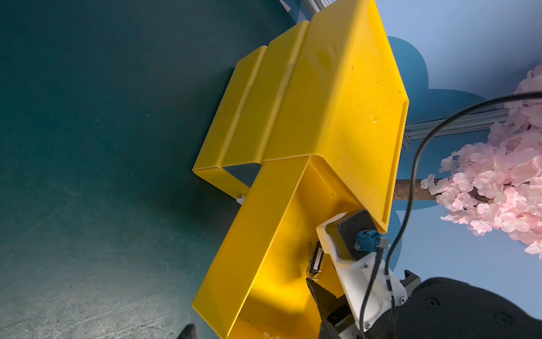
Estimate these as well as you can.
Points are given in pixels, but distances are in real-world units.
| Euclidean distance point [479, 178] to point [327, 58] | 45.8 centimeters. |
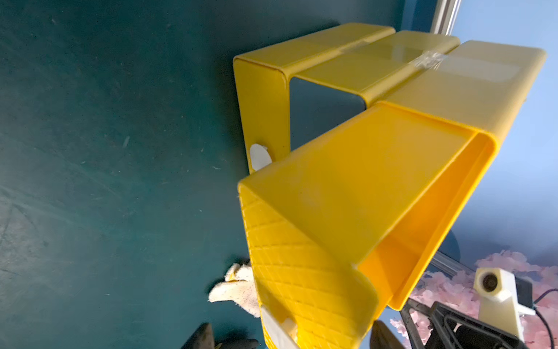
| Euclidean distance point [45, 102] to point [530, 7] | 58.6 centimeters. |
